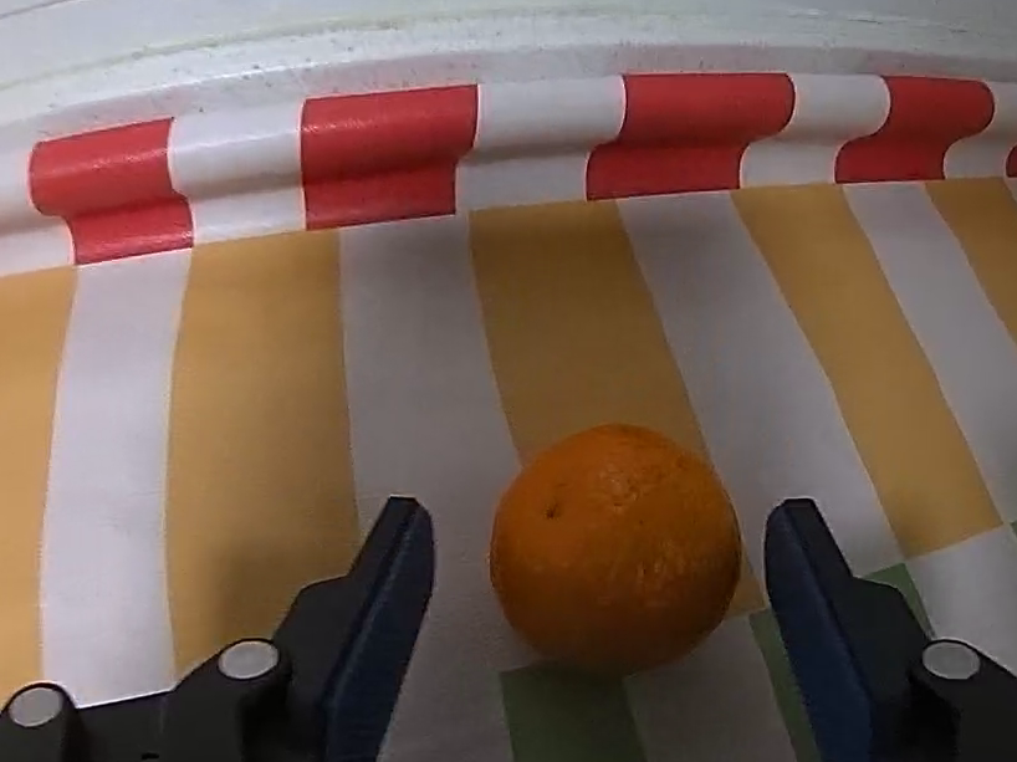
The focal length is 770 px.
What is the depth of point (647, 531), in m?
0.105
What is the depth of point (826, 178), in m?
0.213
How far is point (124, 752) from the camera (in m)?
0.061
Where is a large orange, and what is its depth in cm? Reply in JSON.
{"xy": [612, 532], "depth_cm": 10.5}
